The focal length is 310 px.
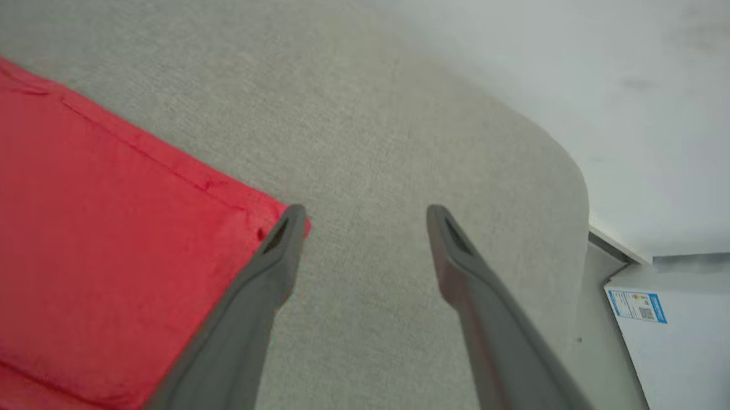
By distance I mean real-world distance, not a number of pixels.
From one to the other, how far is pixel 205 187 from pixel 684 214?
81.2 cm

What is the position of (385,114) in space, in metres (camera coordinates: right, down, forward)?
(0.018, -0.083, 0.277)

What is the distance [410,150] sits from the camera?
10.87 inches

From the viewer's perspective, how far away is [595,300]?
76.4cm

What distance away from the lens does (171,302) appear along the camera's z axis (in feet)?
0.629

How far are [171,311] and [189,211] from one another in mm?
64

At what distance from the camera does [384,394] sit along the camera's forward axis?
22.8 cm

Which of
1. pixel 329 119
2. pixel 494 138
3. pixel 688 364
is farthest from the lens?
pixel 688 364

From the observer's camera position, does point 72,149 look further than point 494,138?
No

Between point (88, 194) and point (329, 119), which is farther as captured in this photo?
point (329, 119)

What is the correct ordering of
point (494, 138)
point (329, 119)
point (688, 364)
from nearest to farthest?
point (329, 119)
point (494, 138)
point (688, 364)

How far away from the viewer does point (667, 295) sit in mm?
615

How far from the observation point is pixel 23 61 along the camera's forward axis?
7.46 inches

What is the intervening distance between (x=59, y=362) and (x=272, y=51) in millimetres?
260

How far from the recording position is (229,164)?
0.219 metres

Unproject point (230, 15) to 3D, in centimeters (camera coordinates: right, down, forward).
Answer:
(-11.4, -16.1, 25.0)

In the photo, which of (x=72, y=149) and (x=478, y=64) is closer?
(x=72, y=149)

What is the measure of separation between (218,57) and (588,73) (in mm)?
474

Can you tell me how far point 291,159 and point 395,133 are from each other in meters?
0.098

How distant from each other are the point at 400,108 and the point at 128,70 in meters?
0.217

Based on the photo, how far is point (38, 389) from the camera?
6.31 inches

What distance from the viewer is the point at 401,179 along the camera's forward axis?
266 millimetres

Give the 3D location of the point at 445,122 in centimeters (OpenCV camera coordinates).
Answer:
(7.9, -8.2, 30.2)
